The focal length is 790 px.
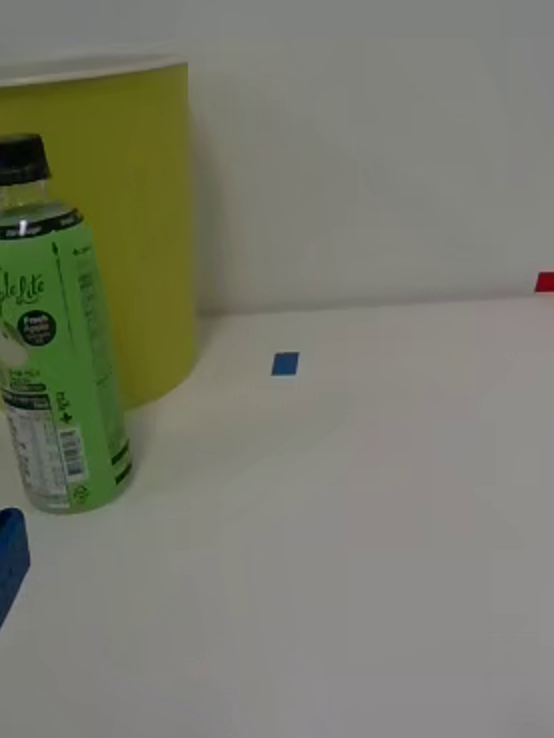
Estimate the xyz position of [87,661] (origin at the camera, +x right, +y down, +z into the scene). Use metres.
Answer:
(-0.083, 0.128, 0.361)

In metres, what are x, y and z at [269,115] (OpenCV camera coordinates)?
(-0.006, -0.205, 0.618)

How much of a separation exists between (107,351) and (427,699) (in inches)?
9.30

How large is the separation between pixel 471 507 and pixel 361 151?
12.78 inches

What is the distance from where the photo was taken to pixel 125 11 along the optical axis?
58.2cm

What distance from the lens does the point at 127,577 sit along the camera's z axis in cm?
40.8

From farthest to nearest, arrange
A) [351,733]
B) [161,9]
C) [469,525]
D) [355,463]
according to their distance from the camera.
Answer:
[161,9] > [355,463] > [469,525] > [351,733]

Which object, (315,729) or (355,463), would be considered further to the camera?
(355,463)

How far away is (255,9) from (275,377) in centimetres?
28.1

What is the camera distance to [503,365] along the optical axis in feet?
1.890

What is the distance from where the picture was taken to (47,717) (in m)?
0.337

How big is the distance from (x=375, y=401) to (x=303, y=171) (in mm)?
215

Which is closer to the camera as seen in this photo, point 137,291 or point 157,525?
point 157,525

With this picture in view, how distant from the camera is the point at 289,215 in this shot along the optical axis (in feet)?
2.166

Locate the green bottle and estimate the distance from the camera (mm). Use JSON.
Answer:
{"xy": [47, 335], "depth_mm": 404}

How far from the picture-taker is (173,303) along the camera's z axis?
559mm

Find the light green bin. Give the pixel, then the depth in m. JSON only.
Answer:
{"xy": [137, 235], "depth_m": 0.506}

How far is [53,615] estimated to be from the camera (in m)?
0.388

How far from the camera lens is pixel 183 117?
0.518 meters
